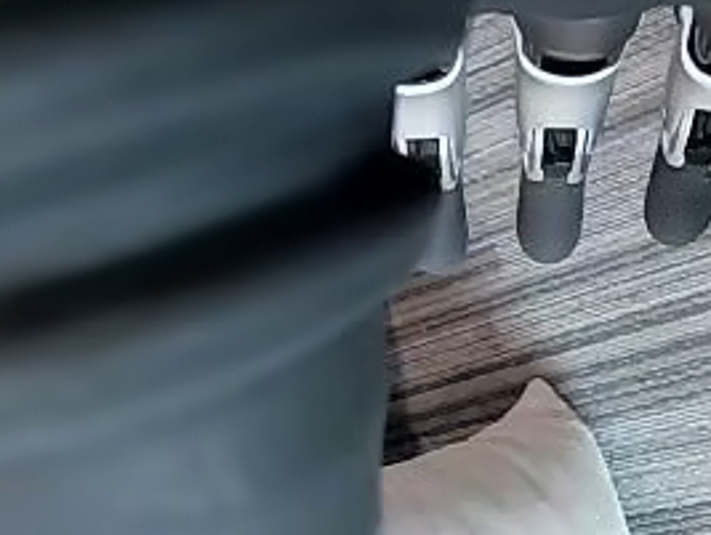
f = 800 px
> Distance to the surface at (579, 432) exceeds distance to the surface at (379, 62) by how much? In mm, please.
495 millimetres.
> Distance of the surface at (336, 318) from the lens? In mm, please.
63 millimetres.
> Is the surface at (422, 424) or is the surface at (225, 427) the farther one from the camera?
The surface at (422, 424).
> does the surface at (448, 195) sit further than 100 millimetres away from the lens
Yes.
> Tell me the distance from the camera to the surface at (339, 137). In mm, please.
62 millimetres.
